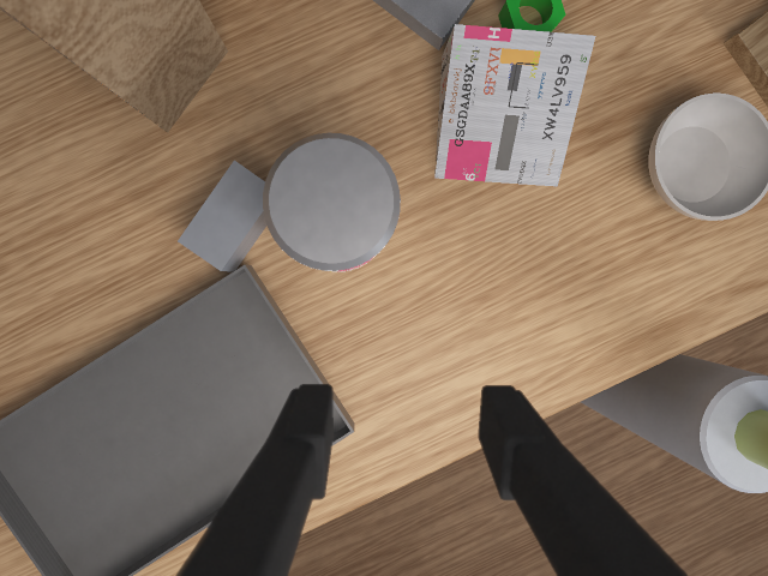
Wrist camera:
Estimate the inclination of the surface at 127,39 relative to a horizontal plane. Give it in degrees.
90°
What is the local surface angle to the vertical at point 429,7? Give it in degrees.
90°
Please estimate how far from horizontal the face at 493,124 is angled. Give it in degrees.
27°
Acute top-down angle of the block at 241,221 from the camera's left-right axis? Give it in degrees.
55°
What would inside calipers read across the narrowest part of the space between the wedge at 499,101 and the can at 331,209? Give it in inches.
1.7 inches
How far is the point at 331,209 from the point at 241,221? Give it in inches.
3.8 inches
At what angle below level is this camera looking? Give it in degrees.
86°
